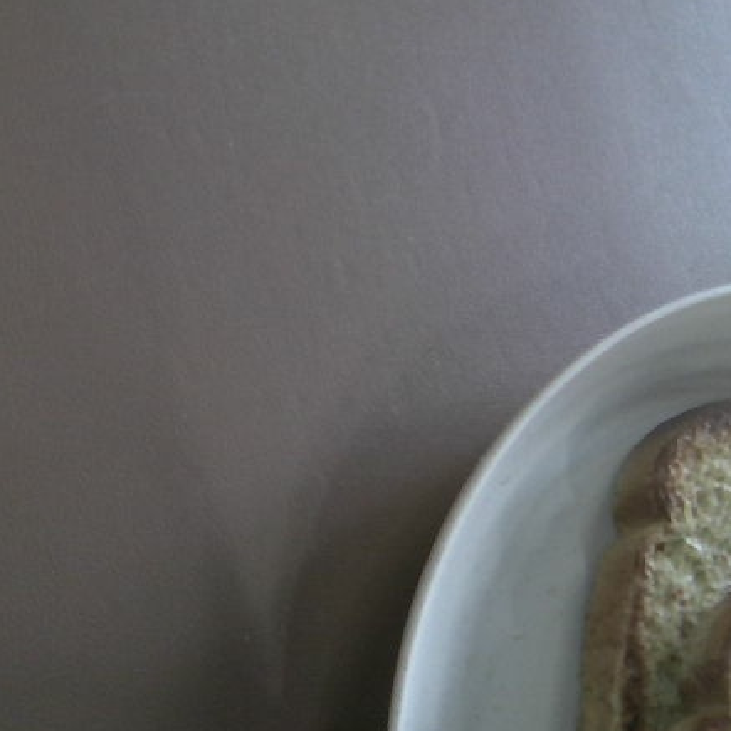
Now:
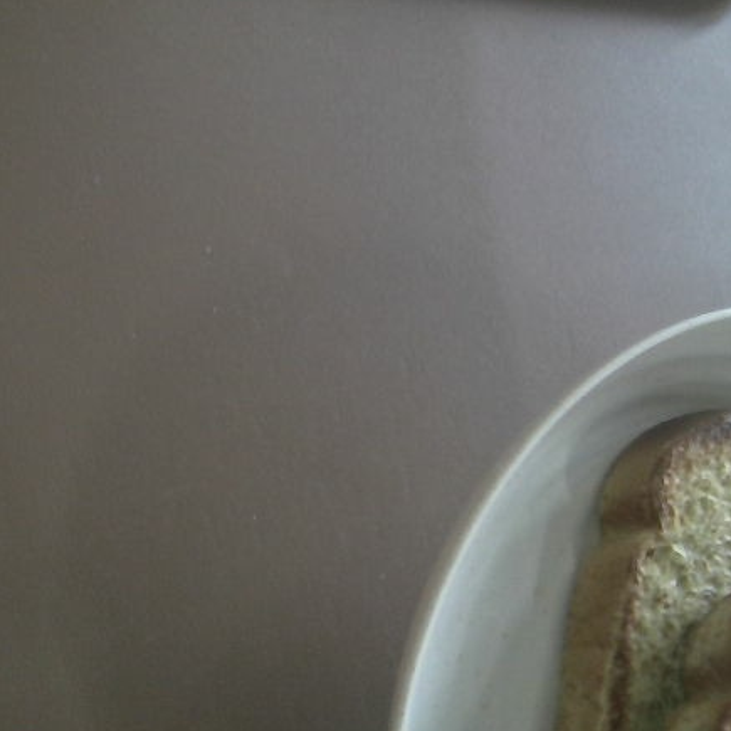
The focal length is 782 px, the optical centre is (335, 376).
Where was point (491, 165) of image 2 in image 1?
out of view
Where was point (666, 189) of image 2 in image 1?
out of view
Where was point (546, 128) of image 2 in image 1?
out of view
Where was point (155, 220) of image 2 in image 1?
out of view
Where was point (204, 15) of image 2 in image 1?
out of view
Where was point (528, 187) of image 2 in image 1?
out of view
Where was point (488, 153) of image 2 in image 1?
out of view
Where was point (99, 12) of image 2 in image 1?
out of view
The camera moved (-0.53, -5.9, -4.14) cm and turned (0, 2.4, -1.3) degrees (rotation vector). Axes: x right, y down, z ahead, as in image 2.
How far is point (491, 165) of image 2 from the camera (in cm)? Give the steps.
In image 1: out of view, so can't triangulate
Depth by eye ≈ 25.1 cm
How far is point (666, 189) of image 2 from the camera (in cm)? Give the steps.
In image 1: out of view, so can't triangulate
Depth by eye ≈ 27.9 cm
